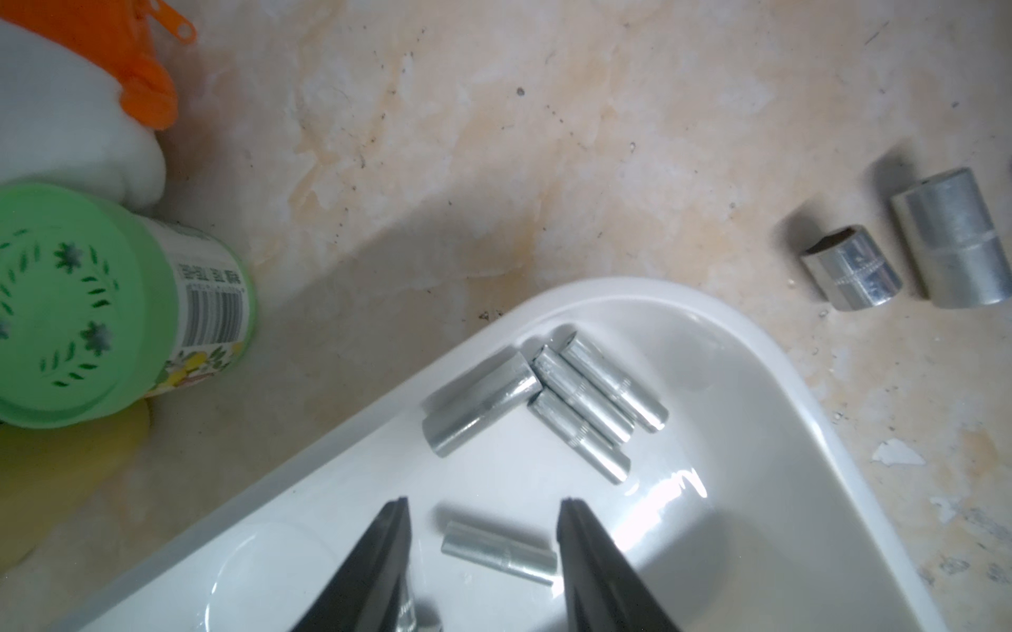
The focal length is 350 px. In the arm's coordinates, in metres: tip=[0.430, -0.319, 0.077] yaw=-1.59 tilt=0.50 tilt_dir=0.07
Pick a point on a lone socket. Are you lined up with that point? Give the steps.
Lone socket: at (498, 552)
Spot straight below the gripper: (498, 448)
Error right in the image ~ 0.001 m
Error up in the image ~ -0.041 m
Image right, in the arm's axes = (cos(yaw), sin(yaw)) = (cos(-1.59), sin(-1.59)) = (-0.019, -1.000)
Image up, in the arm's axes = (-sin(yaw), cos(yaw)) = (1.000, -0.019)
Move = error right * image right + error up * image up = 0.001 * (-0.019, -1.000) + (-0.041) * (1.000, -0.019) = (-0.041, 0.000) m
Goal = tip + move = (0.430, -0.319) + (-0.041, 0.000) = (0.389, -0.319) m
Length of the move = sqrt((-0.041)**2 + 0.000**2) = 0.041 m
Lined up (within 0.02 m)? 0.041 >= 0.02, so no
